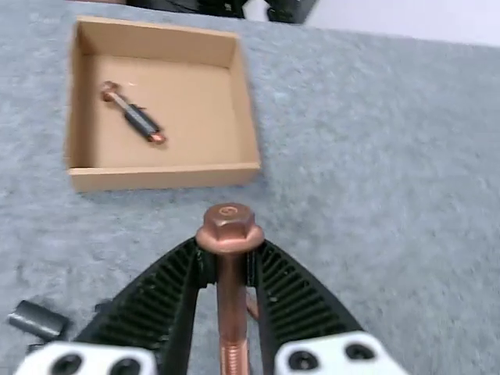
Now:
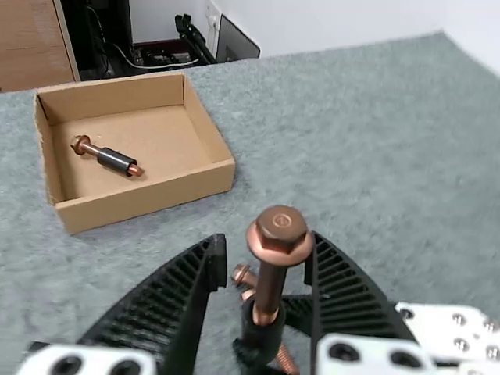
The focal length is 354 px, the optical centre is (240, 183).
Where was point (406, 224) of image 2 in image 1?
[404, 267]
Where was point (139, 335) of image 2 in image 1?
on the gripper
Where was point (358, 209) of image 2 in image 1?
[364, 238]
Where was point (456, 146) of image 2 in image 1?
[482, 193]
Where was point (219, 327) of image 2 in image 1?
[202, 325]
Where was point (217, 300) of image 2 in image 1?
[206, 297]
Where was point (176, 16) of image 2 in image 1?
out of view
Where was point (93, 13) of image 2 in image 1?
out of view
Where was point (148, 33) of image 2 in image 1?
out of view
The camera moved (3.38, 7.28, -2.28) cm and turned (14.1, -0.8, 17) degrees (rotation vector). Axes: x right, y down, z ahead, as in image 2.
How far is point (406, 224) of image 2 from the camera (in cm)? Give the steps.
Match in image 1: (404, 267)
Lens distortion: small
With the camera's turn undone = (404, 267) rotated by (-14.1, 0.8, -17) degrees = (455, 307)
Disparity in y = 307 - 224 = 83 px
Pixels from centre = 307 - 183 = 124 px
Depth = (focal length * move down - pixels from centre * move ahead) / disparity = (354 * 7.28 - 124 * (-2.28)) / 83 = (2577.12 - (-282.72)) / 83 = 2859.84 / 83 = 34.5 cm
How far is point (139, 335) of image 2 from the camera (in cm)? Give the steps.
Match in image 1: it moves with the camera, so can't triangulate
Depth by eye ≈ 8.4 cm
